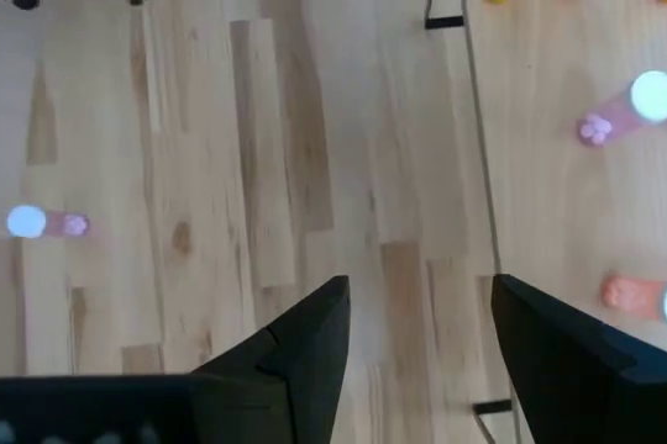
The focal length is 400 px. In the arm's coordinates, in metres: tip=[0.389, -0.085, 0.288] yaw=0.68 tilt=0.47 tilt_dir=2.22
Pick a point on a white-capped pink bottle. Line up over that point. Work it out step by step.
White-capped pink bottle: at (33, 222)
Going straight down, the gripper lands at: (396, 275)
Error right in the picture ≈ -0.307 m
Error up in the picture ≈ 0.043 m
Picture right, in the arm's axes = (cos(yaw), sin(yaw)) = (cos(0.68), sin(0.68)) = (0.778, 0.629)
Picture up, in the arm's axes = (-sin(yaw), cos(yaw)) = (-0.629, 0.778)
Move = error right × picture right + error up × picture up = -0.307 × (0.778, 0.629) + 0.043 × (-0.629, 0.778) = (-0.266, -0.160) m
New position = tip + move = (0.389, -0.085) + (-0.266, -0.160) = (0.123, -0.245) m
Length of the move = √((-0.266)² + (-0.160)²) = 0.310 m
Lined up before the move (within 0.02 m)? 0.310 ≥ 0.02, so no
